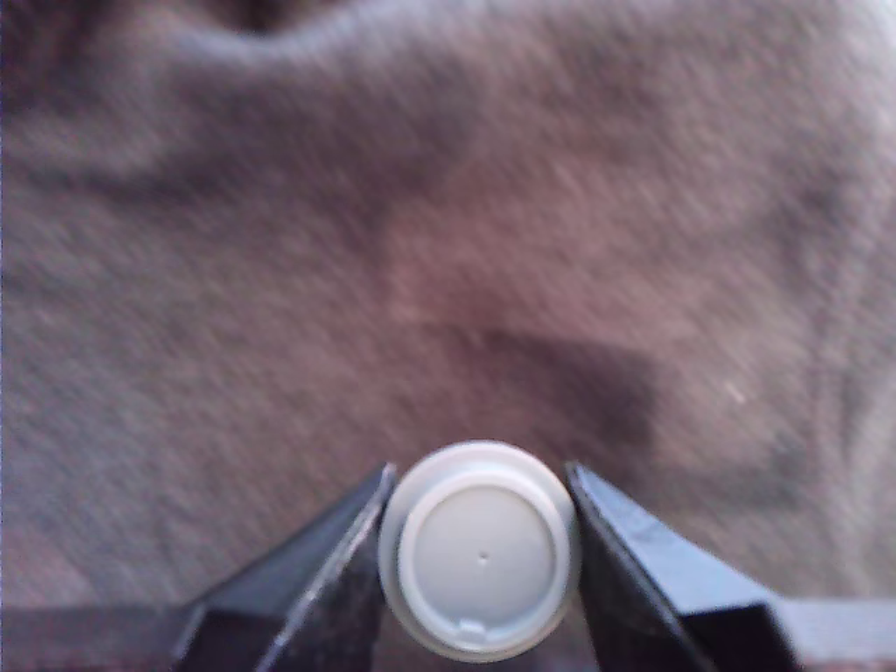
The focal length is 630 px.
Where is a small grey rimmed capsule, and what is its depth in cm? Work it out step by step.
Location: (480, 553)
Opposite edges: (380, 551), (578, 551)
Size in pixels = 578 - 380 = 198 px
Physical size ≈ 3.3 cm
Distance from the camera = focal length * physical size / size in pixels = 630 * 3.3 / 198 = 10.5 cm
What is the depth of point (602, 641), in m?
0.105
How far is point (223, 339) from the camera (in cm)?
14.1
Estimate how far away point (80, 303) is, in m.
0.140
